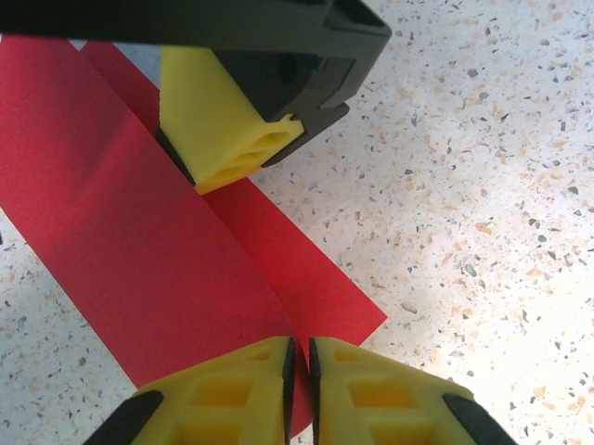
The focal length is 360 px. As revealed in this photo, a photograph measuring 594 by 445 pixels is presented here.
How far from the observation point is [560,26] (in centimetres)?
13.7

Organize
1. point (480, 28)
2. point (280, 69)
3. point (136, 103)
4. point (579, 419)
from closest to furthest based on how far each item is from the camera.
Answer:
point (280, 69) → point (579, 419) → point (480, 28) → point (136, 103)

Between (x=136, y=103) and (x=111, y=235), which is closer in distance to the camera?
(x=111, y=235)

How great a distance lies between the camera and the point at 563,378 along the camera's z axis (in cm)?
12.4

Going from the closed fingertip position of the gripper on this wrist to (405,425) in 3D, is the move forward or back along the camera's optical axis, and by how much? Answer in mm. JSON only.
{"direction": "back", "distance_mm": 37}

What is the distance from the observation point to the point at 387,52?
0.486 feet

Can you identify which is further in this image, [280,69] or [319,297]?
[319,297]

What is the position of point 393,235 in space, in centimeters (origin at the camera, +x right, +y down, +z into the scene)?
(3.8, 0.5, 14.0)

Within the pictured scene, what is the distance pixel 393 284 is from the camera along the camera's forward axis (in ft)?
0.453

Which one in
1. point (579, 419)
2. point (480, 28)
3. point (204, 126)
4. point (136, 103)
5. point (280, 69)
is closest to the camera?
point (280, 69)

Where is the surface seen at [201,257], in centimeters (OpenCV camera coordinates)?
(-3.3, 1.2, 12.7)

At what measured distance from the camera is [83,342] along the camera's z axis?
15.9 centimetres

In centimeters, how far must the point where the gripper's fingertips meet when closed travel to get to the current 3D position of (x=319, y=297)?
5.0

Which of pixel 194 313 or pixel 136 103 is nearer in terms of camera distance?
pixel 194 313

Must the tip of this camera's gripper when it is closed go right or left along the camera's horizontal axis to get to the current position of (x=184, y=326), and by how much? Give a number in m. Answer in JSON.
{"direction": "left", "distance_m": 0.042}

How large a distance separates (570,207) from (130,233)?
0.163m

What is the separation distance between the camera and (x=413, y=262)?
0.451 feet

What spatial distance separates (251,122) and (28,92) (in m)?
0.123

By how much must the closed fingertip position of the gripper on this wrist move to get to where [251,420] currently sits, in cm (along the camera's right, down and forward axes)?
(-0.8, -0.4, -3.8)

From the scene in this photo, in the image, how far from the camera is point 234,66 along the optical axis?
0.081m

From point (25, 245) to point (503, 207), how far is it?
21.0 centimetres

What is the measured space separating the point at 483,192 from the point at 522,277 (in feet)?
0.111

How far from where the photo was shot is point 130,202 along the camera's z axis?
0.135 m

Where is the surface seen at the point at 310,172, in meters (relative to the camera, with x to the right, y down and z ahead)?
(0.006, -0.020, 0.149)

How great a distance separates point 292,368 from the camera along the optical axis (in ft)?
0.260

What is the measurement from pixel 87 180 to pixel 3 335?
0.091 meters

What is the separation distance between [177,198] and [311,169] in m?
0.054
